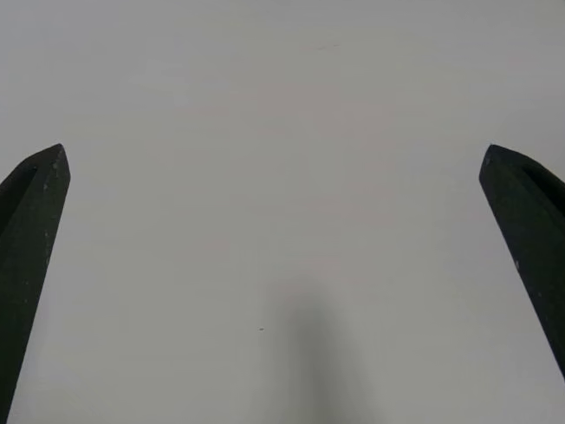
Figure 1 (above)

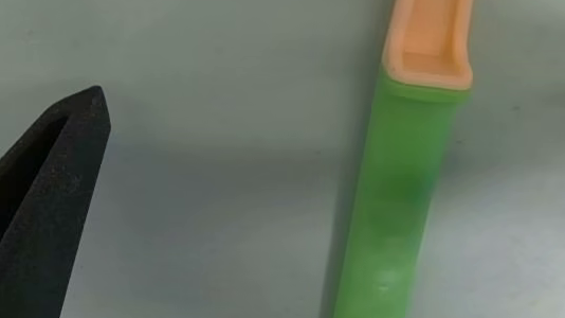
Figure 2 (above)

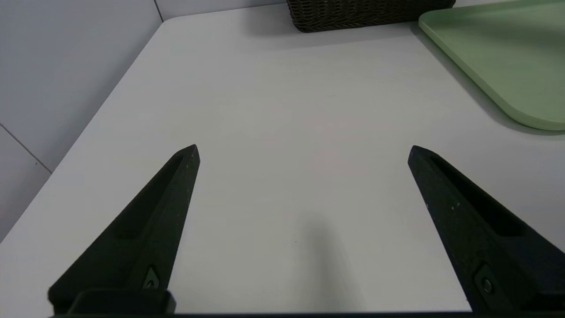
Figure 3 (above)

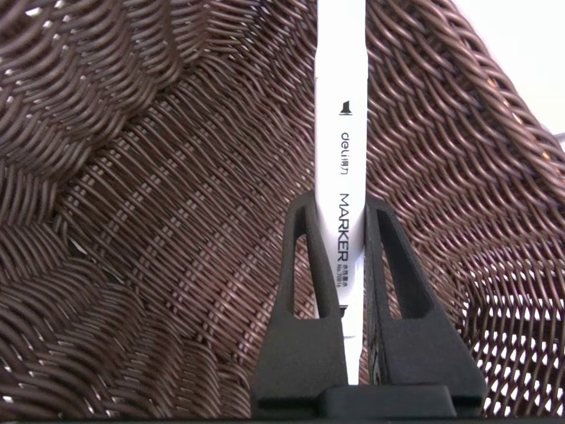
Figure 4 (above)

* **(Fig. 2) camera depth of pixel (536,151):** 13.3cm
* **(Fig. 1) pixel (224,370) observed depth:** 18.8cm
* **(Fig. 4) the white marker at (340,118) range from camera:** 11.5cm
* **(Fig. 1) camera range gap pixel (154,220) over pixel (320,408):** 5.4cm
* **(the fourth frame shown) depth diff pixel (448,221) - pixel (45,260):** 7.2cm
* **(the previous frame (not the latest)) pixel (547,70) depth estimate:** 29.4cm
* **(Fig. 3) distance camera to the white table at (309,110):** 29.5cm
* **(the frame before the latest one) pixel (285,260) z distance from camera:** 18.4cm
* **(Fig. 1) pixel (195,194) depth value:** 24.1cm
